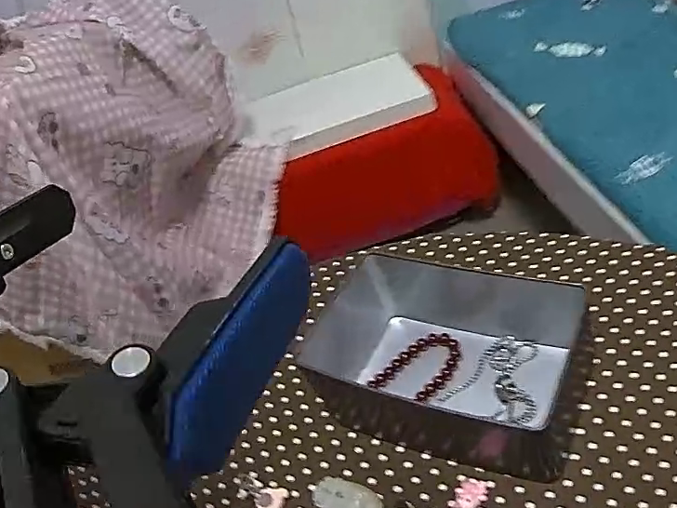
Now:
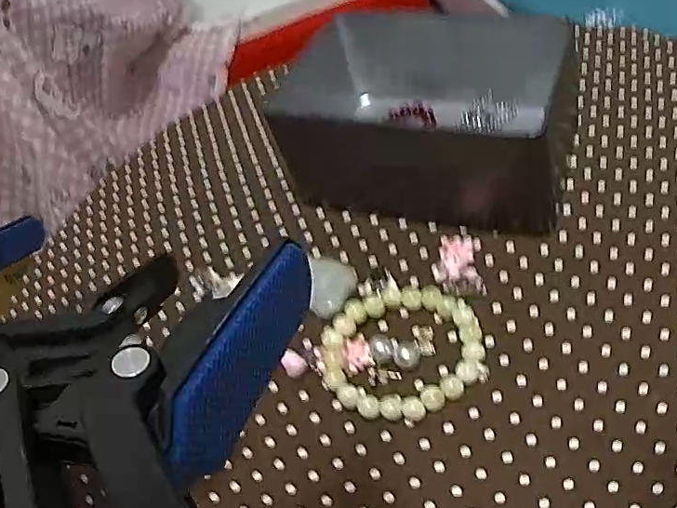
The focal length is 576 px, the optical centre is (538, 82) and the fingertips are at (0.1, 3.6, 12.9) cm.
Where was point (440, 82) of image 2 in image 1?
[465, 313]
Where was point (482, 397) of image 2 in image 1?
out of view
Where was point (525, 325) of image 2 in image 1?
out of view
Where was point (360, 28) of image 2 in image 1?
[388, 271]
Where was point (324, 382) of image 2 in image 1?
out of view
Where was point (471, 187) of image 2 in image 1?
[485, 446]
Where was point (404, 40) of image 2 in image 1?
[431, 281]
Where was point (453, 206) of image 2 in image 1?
[470, 451]
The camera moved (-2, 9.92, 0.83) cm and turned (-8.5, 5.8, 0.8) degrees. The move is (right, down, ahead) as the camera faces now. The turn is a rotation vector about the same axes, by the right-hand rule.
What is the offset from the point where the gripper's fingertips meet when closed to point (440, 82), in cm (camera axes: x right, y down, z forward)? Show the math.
Same point in image 1: (465, 313)
Lens distortion: too large to triangulate
Estimated depth ≈ 34.6 cm
Right of the camera = (x - centre x) × depth / focal length = (440 - 538) × 34.6 / 576 = -5.9 cm
Down from the camera = (y - centre y) × depth / focal length = (82 - 82) × 34.6 / 576 = 0.0 cm
Offset = (right, down, depth) - fingertips = (-5.9, 0.0, 34.6) - (0.1, 3.6, 12.9) = (-6.0, -3.6, 21.7) cm
Would closing now pinch that exact spot? no
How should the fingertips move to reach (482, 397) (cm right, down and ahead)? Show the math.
Same point in image 1: out of view, so can't triangulate
Estimated depth ≈ 20.7 cm
Right of the camera ≈ -2.3 cm
Down from the camera ≈ 12.7 cm
Offset = (right, down, depth) - fingertips = (-2.3, 12.7, 20.7) - (0.1, 3.6, 12.9) = (-2.4, 9.1, 7.8) cm
Would closing now pinch that exact spot? no
